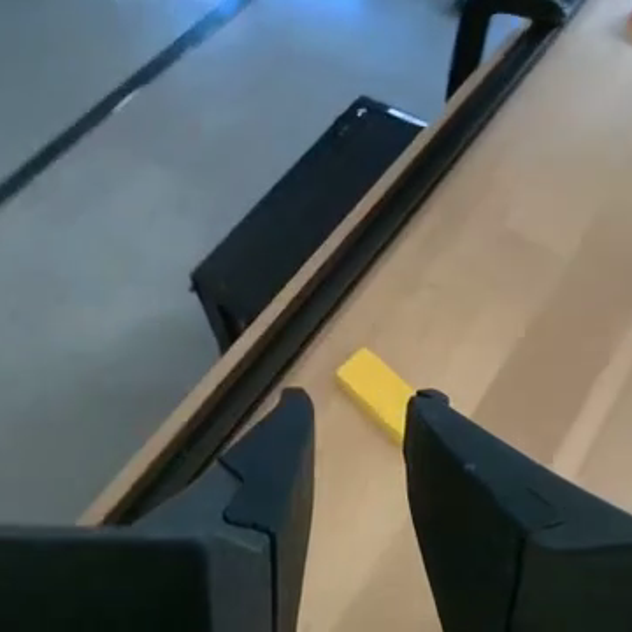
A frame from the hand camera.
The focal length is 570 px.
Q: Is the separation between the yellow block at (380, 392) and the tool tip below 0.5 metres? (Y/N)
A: Y.
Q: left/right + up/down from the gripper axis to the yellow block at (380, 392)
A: Right 0.030 metres, down 0.086 metres.
